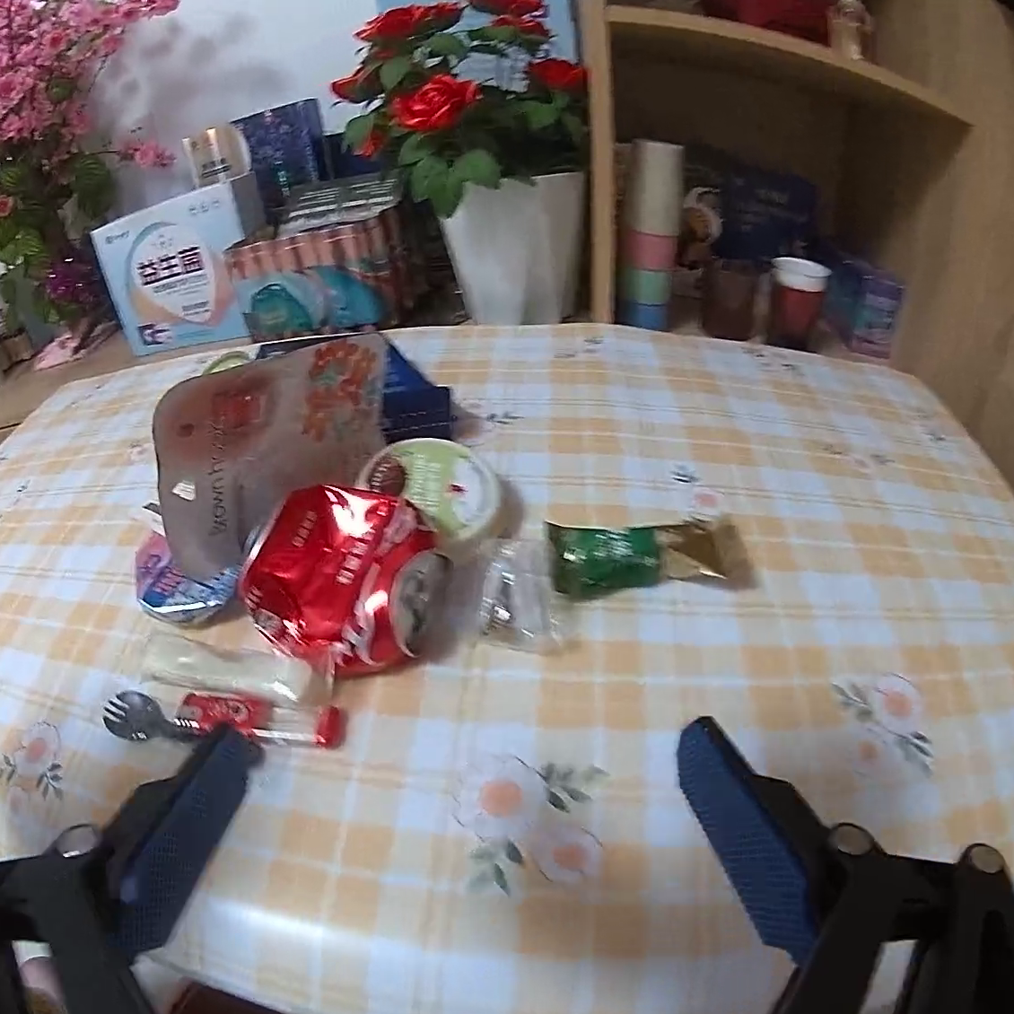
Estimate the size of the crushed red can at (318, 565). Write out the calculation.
Actual size ~ 9.6 cm
Edges: (253, 540), (431, 610)
Size in pixels = sqrt((431 - 253)**2 + (610 - 540)**2) = 191 px
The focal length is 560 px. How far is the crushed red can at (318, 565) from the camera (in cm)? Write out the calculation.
Depth = focal length * actual size / size in pixels = 560 * 9.6 / 191 = 28.1 cm
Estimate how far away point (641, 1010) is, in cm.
15.5
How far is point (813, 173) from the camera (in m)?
0.552
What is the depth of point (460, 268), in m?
0.557
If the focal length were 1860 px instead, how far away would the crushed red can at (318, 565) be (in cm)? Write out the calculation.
Depth = focal length * actual size / size in pixels = 1860 * 9.6 / 191 = 93.5 cm
